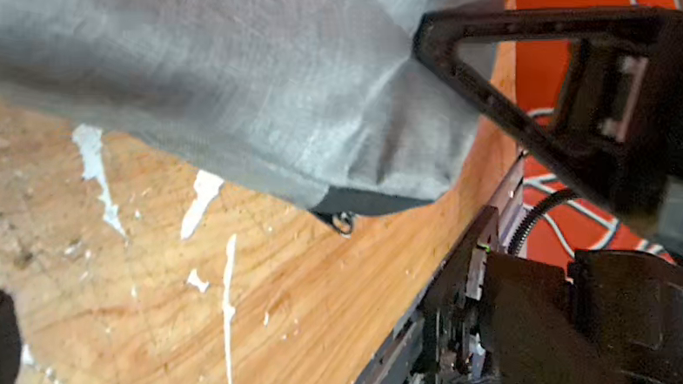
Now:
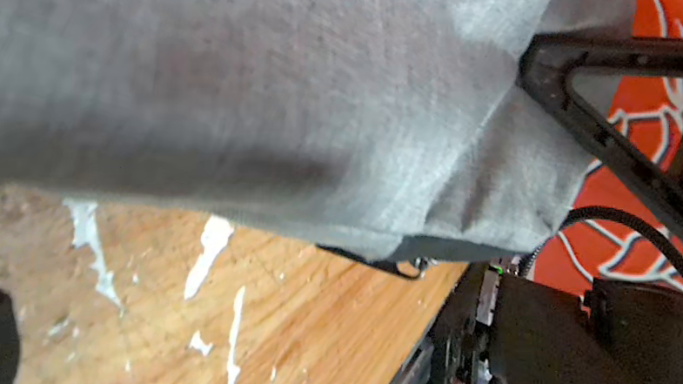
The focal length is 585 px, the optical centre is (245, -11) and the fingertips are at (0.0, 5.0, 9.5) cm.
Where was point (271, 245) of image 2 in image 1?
[258, 198]
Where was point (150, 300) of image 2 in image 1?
[151, 235]
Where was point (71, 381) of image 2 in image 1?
[85, 297]
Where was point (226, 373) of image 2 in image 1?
[222, 312]
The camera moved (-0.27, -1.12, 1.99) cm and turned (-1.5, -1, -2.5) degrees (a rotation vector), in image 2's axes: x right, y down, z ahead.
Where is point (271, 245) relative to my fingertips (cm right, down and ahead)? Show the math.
Same point in image 1: (258, 198)
Lens distortion: small
Without the rotation = (258, 198) rotated by (1.5, 1, 2.5) degrees = (259, 182)
Parallax in y = 182 - 245 = -63 px
Pixels from centre = 182 - (-11) = 193 px
Depth = (focal length * move down - pixels from centre * move ahead) / parallax = (585 * (-1.12) - 193 * 1.99) / (-63) = (-655.2 - 384.07) / (-63) = -1039.27 / (-63) = 16.5 cm
Right of the camera ~ 0.7 cm
Down from the camera ~ 6.8 cm
Offset = (right, down, depth) - fingertips = (0.7, 6.8, 16.5) - (0.0, 5.0, 9.5) = (0.7, 1.8, 7.0) cm
Between the fingers? no
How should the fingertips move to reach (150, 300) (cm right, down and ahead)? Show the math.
Same point in image 1: (151, 235)
Lens distortion: small
Without the rotation = (151, 235) rotated by (1.5, 1, 2.5) degrees = (152, 212)
Parallax in y = 212 - 300 = -88 px
Pixels from centre = 212 - (-11) = 223 px
Depth = (focal length * move down - pixels from centre * move ahead) / parallax = (585 * (-1.12) - 223 * 1.99) / (-88) = (-655.2 - 443.77) / (-88) = -1098.97 / (-88) = 12.5 cm
Right of the camera ~ -2.0 cm
Down from the camera ~ 6.2 cm
Offset = (right, down, depth) - fingertips = (-2.0, 6.2, 12.5) - (0.0, 5.0, 9.5) = (-2.0, 1.2, 3.0) cm
Between the fingers? no
